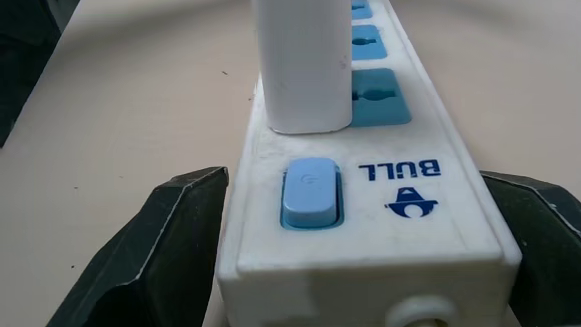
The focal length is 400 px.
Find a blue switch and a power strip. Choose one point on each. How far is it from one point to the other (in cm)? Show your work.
Blue switch: at (312, 204), depth ≈ 7.8 cm
Power strip: at (367, 234), depth ≈ 7.4 cm
Difference in the image plane ≈ 1.2 cm
Depth difference = 7.8 − 7.4 = 0.4 cm
Total distance = √(difference in the image plane² + depth difference²) = √(1.2² + 0.4²) = 1.3 cm
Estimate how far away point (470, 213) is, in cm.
7.5
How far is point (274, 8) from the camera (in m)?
0.082
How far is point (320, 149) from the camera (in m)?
0.096
